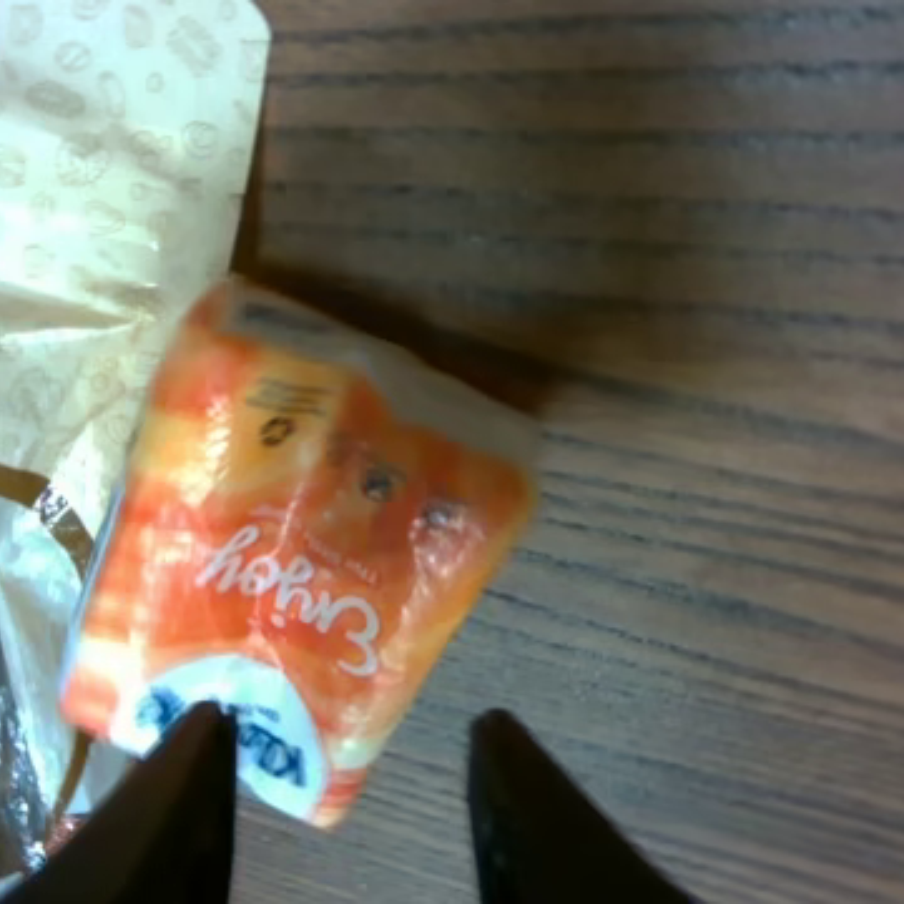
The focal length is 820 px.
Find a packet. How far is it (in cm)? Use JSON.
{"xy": [320, 516], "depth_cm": 9.7}
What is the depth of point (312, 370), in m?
0.099
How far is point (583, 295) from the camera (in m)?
0.116
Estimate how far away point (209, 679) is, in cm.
10.3
